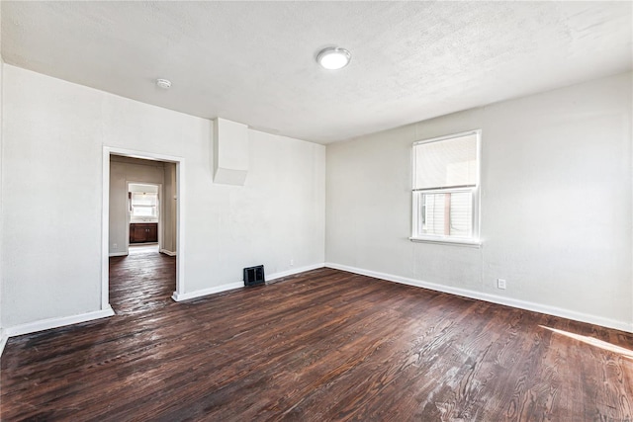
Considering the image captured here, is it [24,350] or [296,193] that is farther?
[296,193]

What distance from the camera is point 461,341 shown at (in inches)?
102

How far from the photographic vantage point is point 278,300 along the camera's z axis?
3.76 metres

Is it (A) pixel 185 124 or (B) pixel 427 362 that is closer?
(B) pixel 427 362

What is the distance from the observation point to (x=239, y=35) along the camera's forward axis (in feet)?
7.02

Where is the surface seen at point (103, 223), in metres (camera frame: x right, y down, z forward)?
(-2.58, 0.16, 3.17)

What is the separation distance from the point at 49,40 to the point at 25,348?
9.09ft

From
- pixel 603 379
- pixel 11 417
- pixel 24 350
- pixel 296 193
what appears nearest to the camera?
pixel 11 417

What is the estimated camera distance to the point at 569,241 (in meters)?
3.07

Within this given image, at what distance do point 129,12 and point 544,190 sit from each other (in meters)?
4.53

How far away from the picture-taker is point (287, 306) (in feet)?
11.6

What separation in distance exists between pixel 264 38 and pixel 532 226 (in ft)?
12.3

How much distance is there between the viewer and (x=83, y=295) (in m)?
3.06

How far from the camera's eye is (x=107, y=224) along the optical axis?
321cm

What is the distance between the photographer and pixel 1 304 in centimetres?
260

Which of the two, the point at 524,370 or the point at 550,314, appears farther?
the point at 550,314

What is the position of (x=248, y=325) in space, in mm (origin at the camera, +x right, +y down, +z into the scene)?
(-766, 1297, 2959)

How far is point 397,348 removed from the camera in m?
2.46

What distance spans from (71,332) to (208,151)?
2744 millimetres

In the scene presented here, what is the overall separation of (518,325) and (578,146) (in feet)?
7.09

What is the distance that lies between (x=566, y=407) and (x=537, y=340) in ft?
3.33

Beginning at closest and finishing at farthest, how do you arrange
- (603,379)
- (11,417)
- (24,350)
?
1. (11,417)
2. (603,379)
3. (24,350)

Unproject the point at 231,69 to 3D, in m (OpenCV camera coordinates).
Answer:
(-0.86, -1.45, 2.68)
